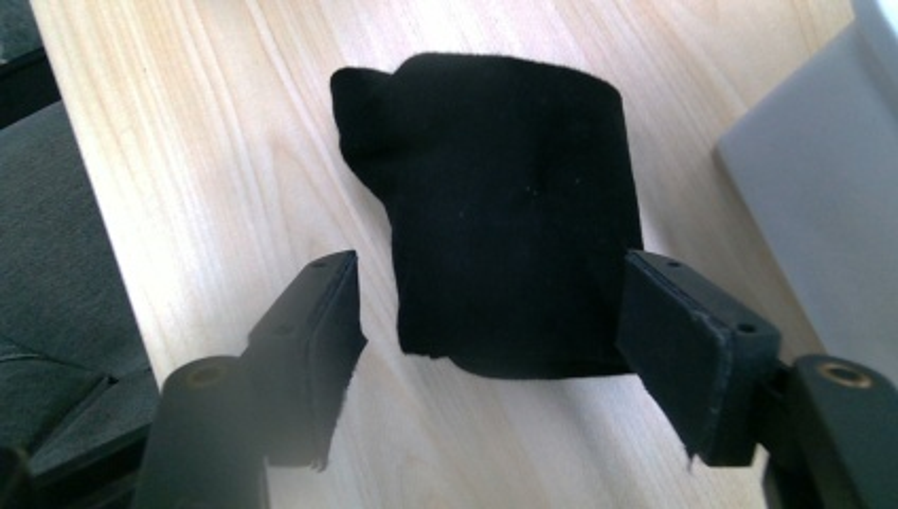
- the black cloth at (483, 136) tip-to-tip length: 11.3 cm
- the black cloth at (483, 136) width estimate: 8.0 cm
